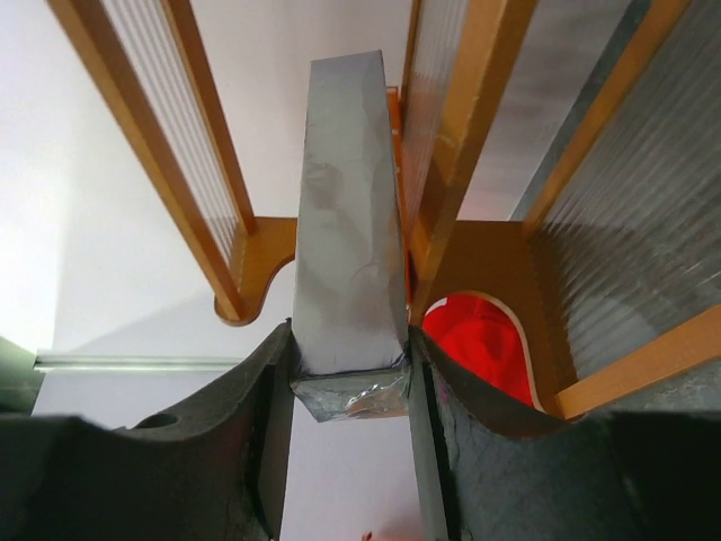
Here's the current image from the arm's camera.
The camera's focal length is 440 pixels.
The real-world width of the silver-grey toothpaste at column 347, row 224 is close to 3.6 centimeters.
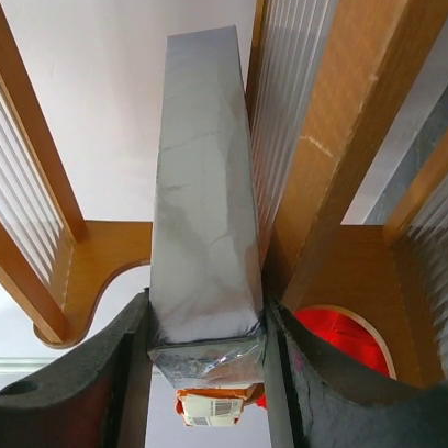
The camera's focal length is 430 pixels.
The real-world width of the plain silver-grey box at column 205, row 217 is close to 3.5 centimeters.
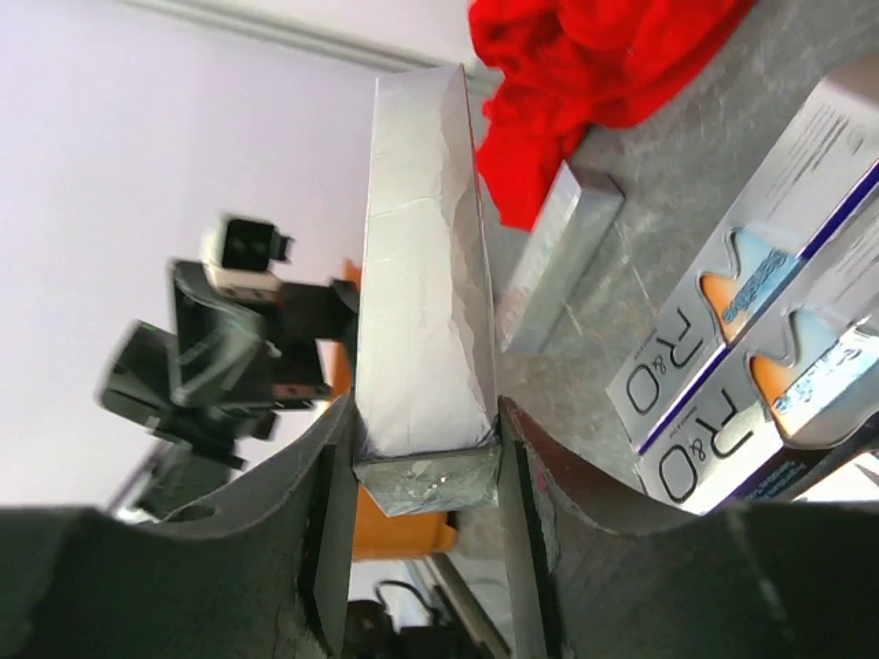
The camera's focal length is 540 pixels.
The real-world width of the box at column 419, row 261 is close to 3.7 centimeters.
